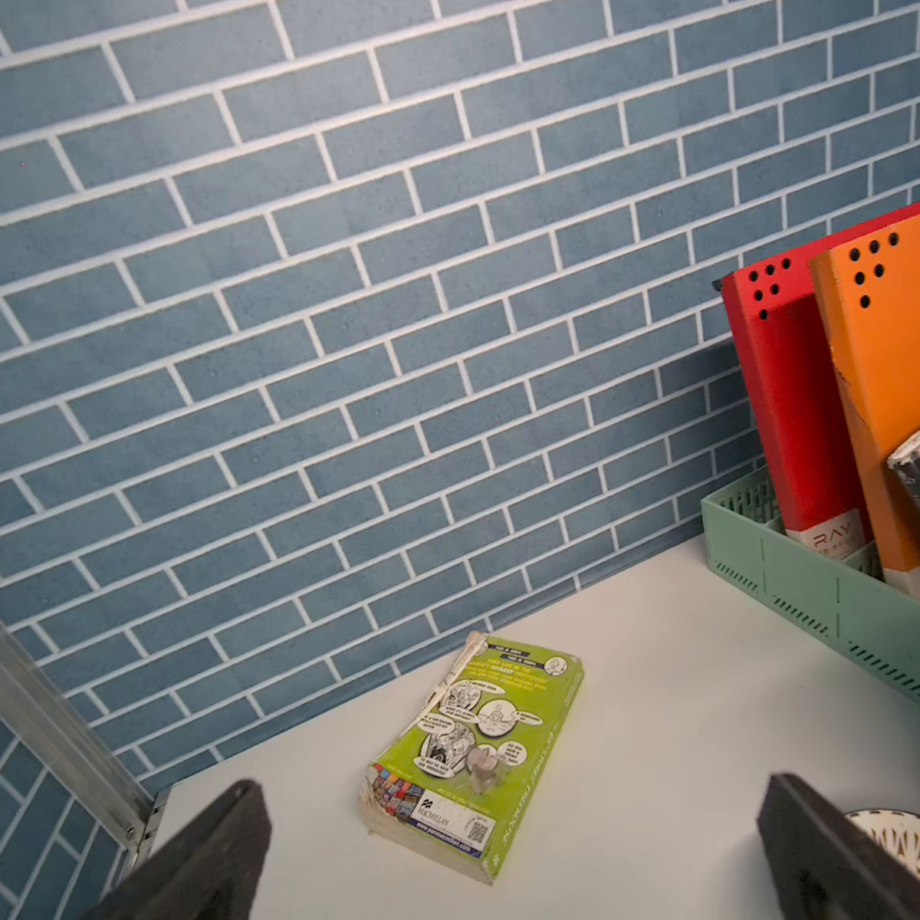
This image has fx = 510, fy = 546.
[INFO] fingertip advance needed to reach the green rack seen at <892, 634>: 23.9 centimetres
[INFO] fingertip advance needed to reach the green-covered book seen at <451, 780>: 20.5 centimetres
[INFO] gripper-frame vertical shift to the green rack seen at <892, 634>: 17.6 centimetres down
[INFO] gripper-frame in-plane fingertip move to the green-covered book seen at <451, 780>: 4.9 centimetres to the left, 28.4 centimetres down
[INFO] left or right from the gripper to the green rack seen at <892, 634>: right
